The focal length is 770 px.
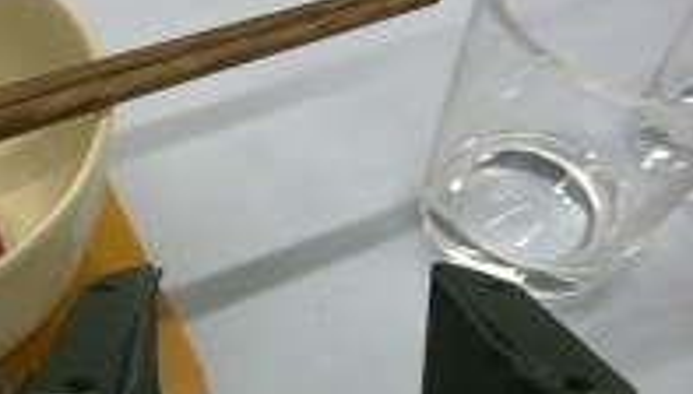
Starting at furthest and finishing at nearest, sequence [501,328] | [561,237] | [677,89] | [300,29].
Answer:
[677,89] > [561,237] > [300,29] > [501,328]

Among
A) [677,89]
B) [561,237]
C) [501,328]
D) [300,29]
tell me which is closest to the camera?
[501,328]

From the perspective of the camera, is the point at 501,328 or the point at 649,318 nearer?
the point at 501,328

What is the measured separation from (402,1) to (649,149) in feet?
0.217

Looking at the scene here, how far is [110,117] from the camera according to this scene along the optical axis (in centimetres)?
16.5

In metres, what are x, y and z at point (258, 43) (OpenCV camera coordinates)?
(-0.021, -0.035, 0.177)

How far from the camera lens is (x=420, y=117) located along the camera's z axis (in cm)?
27.9

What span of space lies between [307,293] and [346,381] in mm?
30

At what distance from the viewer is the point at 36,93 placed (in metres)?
0.156

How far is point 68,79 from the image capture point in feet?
0.523

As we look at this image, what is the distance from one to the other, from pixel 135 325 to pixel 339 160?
18.0 centimetres

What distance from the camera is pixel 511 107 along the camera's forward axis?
18.7 centimetres

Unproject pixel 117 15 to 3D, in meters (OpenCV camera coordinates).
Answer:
(-0.089, -0.070, 0.292)

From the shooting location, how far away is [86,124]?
0.594 ft

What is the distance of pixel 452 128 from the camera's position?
21.3 cm

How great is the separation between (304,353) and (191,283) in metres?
0.039

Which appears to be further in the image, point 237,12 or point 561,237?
point 237,12

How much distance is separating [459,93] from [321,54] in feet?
0.320

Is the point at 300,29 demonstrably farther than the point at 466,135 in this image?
No

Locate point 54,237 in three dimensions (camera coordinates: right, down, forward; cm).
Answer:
(-5.9, 0.8, 14.7)

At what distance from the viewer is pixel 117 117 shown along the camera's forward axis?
0.845 feet

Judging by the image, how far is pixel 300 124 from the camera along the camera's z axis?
0.881ft

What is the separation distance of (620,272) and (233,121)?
13.3cm
